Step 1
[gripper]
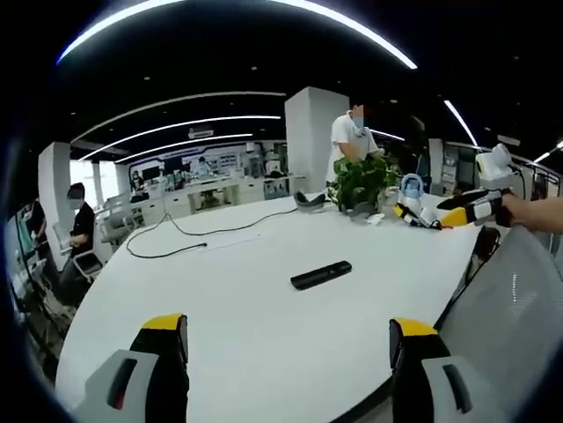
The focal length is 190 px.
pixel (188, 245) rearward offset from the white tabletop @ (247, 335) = 35.7 cm.
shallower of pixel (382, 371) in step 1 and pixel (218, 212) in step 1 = Pixel (382, 371) in step 1.
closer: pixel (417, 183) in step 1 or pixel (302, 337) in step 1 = Pixel (302, 337) in step 1.
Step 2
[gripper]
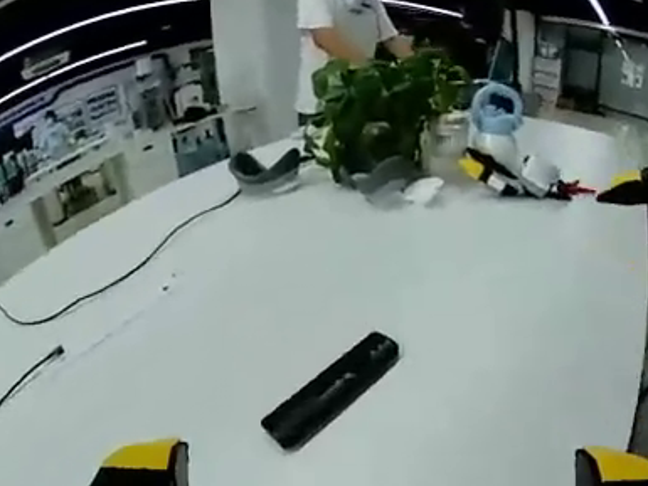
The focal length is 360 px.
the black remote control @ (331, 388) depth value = 29.5 cm.
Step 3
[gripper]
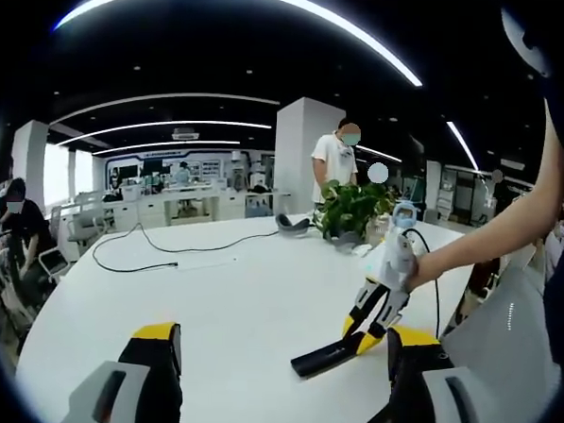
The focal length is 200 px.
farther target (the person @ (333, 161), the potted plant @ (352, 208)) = The person.
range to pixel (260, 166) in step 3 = 503.3 cm.
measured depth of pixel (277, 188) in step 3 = 377.9 cm.
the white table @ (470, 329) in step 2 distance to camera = 34.5 cm.
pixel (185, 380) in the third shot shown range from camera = 18.8 cm.
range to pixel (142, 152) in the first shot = 391.6 cm.
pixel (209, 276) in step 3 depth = 52.3 cm.
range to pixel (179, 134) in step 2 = 258.4 cm.
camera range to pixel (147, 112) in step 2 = 278.1 cm.
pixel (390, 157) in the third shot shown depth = 412.6 cm.
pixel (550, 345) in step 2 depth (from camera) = 29.9 cm.
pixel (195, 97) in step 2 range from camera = 310.8 cm.
